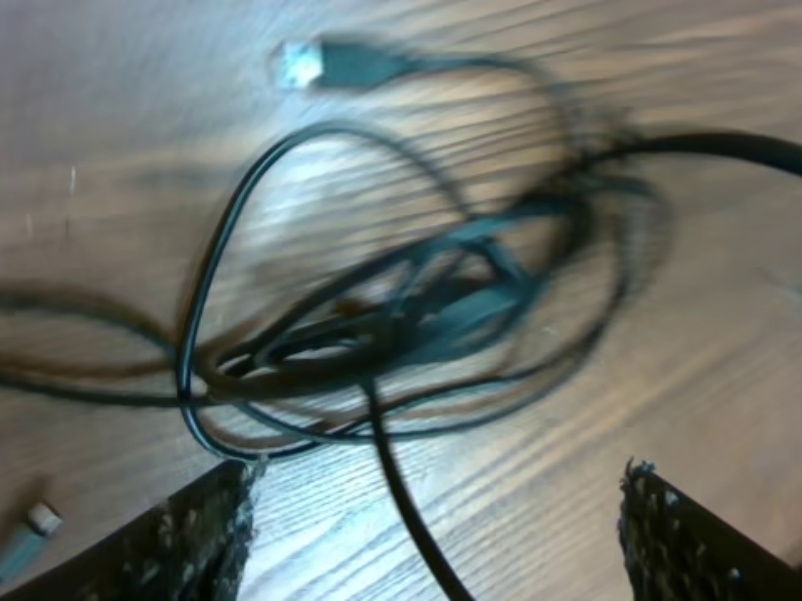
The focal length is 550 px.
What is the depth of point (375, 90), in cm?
20.2
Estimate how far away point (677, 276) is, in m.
0.280
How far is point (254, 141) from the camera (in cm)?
19.0
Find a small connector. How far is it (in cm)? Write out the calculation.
Pixel: (336, 64)
Edge pixels: (274, 63), (418, 63)
Size in pixels = 418 - 274 = 144 px
Actual size ≈ 5.3 cm
Distance = focal length * actual size / size in pixels = 550 * 5.3 / 144 = 20.2 cm
